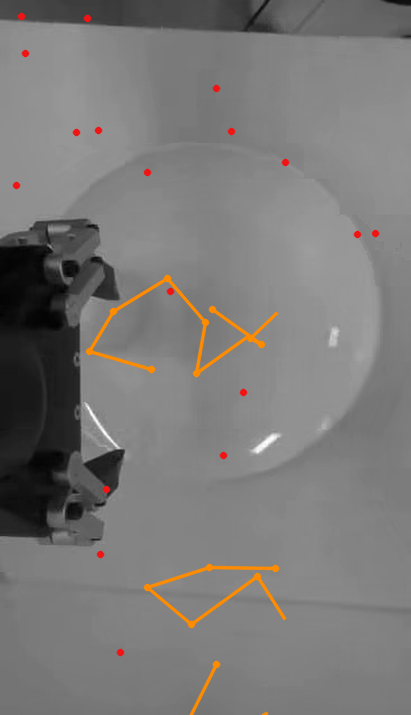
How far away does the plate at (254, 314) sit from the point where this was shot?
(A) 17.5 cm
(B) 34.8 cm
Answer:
B
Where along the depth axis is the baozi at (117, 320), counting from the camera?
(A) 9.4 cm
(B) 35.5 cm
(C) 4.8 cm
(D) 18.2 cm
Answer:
B
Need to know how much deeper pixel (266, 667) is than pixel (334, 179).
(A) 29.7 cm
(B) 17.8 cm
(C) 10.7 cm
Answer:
B
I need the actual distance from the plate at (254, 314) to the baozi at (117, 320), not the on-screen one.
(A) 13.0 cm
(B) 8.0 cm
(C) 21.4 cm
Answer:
A
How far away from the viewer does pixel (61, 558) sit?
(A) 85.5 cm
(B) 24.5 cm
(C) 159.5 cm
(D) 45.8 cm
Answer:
D
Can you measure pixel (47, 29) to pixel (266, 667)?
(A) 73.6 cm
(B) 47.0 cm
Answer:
A
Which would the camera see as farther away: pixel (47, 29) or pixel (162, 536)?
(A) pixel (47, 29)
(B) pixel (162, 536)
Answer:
B
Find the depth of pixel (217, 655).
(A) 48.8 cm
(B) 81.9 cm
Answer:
A
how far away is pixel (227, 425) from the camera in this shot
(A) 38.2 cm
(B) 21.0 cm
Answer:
A
